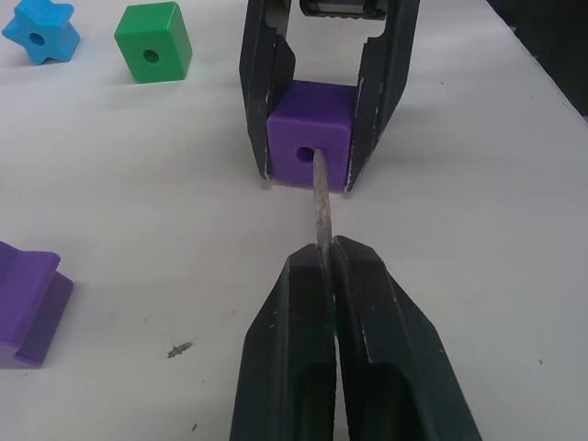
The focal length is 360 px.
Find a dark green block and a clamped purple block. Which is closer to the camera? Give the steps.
Dark green block: pixel (152, 41), depth: about 18.4 cm
Clamped purple block: pixel (310, 147), depth: about 13.2 cm
Depths: 13.2 < 18.4
Closer: clamped purple block
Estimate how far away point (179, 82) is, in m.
0.198
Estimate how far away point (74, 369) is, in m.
0.109
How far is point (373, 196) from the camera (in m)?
0.141
